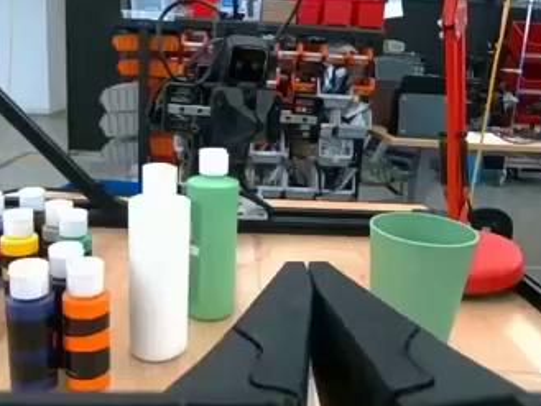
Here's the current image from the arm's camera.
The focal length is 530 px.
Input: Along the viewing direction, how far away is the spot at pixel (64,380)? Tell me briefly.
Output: 0.41 m, roughly.
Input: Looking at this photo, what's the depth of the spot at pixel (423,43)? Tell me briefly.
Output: Estimated at 4.01 m.
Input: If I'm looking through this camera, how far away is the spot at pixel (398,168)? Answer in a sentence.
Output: The spot at pixel (398,168) sits about 3.06 m away.
